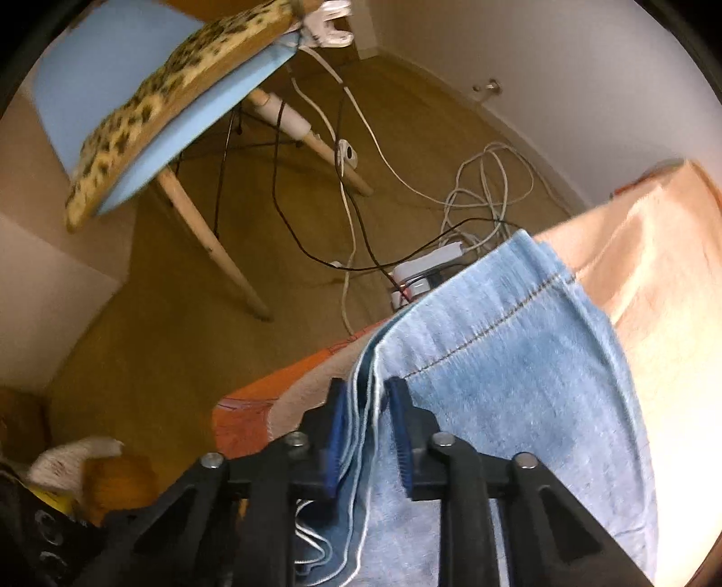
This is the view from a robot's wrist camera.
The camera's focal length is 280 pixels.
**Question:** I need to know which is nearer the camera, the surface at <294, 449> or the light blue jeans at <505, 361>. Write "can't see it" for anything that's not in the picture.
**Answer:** The surface at <294, 449> is closer.

